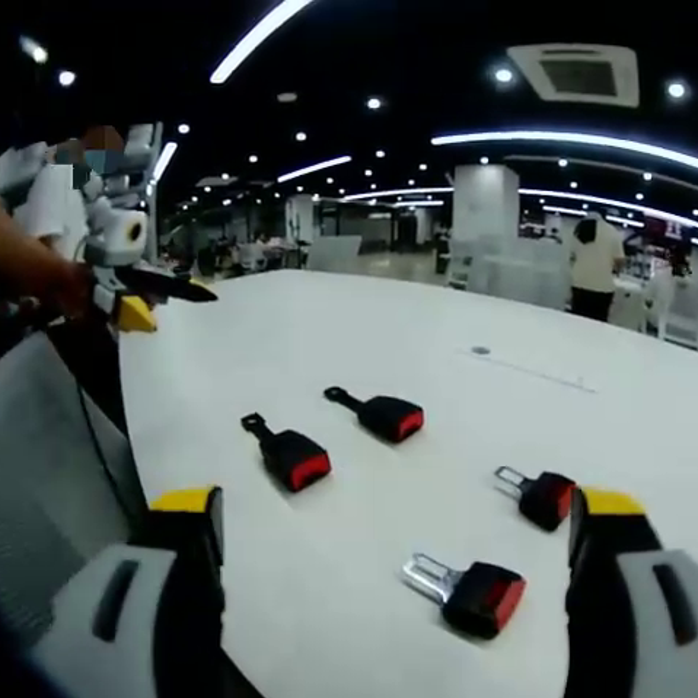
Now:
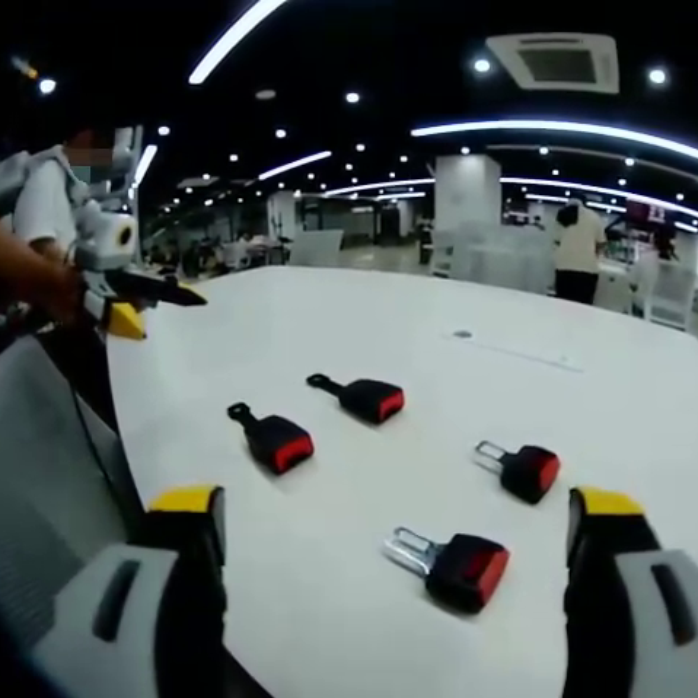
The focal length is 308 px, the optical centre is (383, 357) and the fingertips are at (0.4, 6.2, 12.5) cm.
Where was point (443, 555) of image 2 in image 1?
[461, 583]
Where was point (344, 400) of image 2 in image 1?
[362, 416]
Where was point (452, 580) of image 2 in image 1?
[469, 608]
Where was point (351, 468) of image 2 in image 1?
[369, 488]
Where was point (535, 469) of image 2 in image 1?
[553, 497]
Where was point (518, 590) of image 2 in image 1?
[532, 619]
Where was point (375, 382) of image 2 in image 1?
[394, 400]
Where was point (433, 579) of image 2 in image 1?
[450, 606]
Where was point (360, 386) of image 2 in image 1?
[379, 403]
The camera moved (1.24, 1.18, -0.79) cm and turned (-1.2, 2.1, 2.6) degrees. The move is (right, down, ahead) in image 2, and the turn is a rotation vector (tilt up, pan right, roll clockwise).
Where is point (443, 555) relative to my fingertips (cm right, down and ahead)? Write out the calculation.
In image 1: (461, 583)
Lens distortion: too large to triangulate
Depth ~ 17.1 cm
Right of the camera ~ 4.0 cm
Down from the camera ~ 13.2 cm
Offset = (right, down, depth) - fingertips = (4.0, 13.2, 17.1) - (0.4, 6.2, 12.5) = (3.6, 7.0, 4.6) cm
If I closed now, would that point be between the fingertips? no
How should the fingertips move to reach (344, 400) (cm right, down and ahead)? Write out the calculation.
In image 1: (362, 416)
Lens distortion: small
Corrected for the turn = (362, 416) rotated by (1.2, -2.1, -2.6) degrees = (353, 411)
Shift in y = 411 - 400 = 11 px
Pixels from centre = 411 - 357 = 54 px
Depth = (focal length * move down - pixels from centre * move ahead) / shift = (308 * 1.18 - 54 * (-0.79)) / 11 = (363.44 - (-42.66)) / 11 = 406.1 / 11 = 36.9 cm
Right of the camera = (x - centre x) * depth / focal length = (344 - 383) * 36.9 / 308 = -4.7 cm
Down from the camera = (y - centre y) * depth / focal length = (400 - 357) * 36.9 / 308 = 5.2 cm
Offset = (right, down, depth) - fingertips = (-4.7, 5.2, 36.9) - (0.4, 6.2, 12.5) = (-5.1, -1.0, 24.4) cm
If I closed now, would that point be between the fingertips? no
